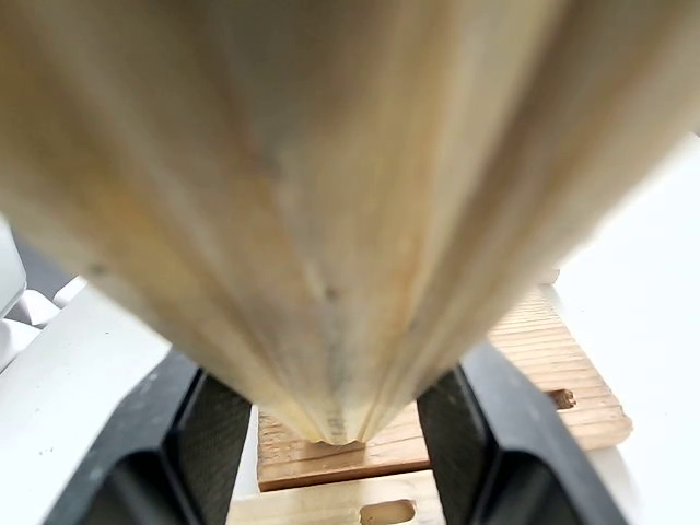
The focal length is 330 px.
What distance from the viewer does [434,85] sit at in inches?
1.22

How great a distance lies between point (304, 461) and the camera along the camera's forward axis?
0.435 ft

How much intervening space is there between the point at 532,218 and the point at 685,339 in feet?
1.198

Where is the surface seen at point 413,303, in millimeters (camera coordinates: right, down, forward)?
(11, 3, 49)

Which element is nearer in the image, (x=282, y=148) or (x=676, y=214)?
(x=282, y=148)

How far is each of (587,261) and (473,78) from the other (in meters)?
0.392

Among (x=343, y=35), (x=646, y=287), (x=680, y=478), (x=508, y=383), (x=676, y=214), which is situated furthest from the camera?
(x=676, y=214)

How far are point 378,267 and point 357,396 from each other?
36mm

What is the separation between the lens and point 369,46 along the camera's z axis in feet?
0.094

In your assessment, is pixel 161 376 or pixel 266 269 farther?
pixel 161 376

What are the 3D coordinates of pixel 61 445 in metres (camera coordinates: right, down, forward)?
(-0.170, 0.100, 0.201)

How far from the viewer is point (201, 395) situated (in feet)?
0.210

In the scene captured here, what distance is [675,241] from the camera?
369 millimetres

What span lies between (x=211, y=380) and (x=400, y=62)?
0.063m

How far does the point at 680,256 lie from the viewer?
352 mm

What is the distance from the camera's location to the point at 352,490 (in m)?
0.129

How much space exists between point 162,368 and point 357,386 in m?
0.039

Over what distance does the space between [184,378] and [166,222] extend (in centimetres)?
3.8

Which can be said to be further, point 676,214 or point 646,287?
point 676,214

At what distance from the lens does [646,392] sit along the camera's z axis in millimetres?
246

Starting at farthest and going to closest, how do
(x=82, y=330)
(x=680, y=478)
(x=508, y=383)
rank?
(x=82, y=330), (x=680, y=478), (x=508, y=383)

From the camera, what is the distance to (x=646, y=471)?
20.9 centimetres

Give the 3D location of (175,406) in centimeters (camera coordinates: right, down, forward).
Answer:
(-3.0, 2.3, 6.0)
